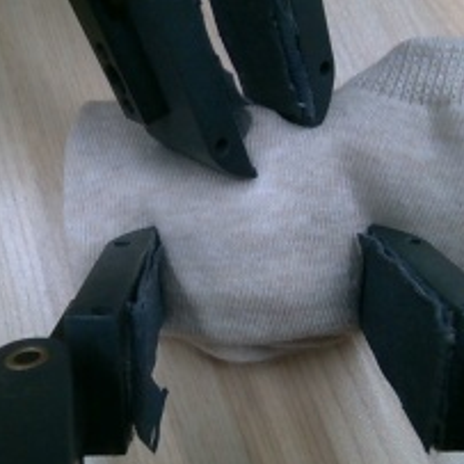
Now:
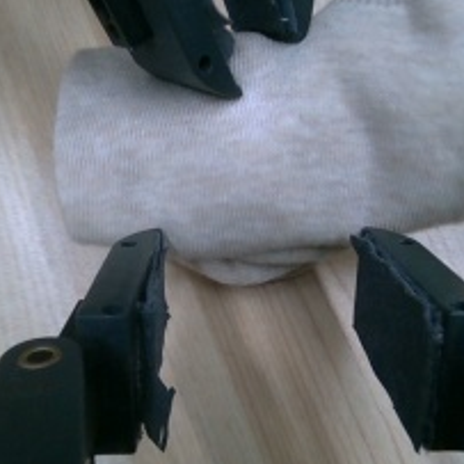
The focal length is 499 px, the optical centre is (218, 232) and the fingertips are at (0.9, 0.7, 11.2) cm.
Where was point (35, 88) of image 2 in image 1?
[45, 128]
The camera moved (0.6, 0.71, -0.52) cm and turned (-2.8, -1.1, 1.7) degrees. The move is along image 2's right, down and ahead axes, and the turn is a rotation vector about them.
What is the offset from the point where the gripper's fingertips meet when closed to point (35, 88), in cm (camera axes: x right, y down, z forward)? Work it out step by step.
Match in image 1: (45, 128)
Lens distortion: small
With the camera's turn undone = (45, 128) rotated by (2.8, 1.1, -1.7) degrees = (50, 108)
Shift in y = 108 - 88 = 20 px
Pixels from centre = 108 - 232 = -124 px
Depth = (focal length * move down - pixels from centre * move ahead) / shift = (499 * 0.71 - (-124) * (-0.52)) / 20 = (354.29 - 64.48) / 20 = 289.81 / 20 = 14.5 cm
Right of the camera = (x - centre x) * depth / focal length = (35 - 218) * 14.5 / 499 = -5.3 cm
Down from the camera = (y - centre y) * depth / focal length = (88 - 232) * 14.5 / 499 = -4.2 cm
From the fingertips = (right, down, depth) - fingertips = (-5.3, -4.2, 14.5) - (0.9, 0.7, 11.2) = (-6.2, -4.9, 3.3) cm
Between the fingers? no
